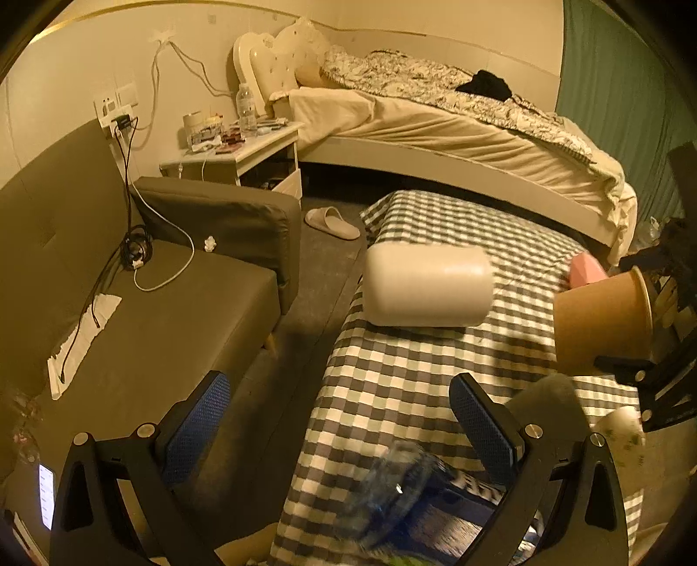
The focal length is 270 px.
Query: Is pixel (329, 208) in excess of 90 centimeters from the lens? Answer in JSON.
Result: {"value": true}
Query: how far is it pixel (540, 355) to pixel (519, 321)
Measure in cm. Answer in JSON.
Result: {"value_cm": 4.4}
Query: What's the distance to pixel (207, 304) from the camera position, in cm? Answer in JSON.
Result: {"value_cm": 51.2}
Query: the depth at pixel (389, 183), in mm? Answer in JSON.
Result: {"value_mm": 1365}
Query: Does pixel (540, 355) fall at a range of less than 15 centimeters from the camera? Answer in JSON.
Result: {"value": false}
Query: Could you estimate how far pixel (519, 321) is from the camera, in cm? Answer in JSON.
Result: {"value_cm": 23.5}
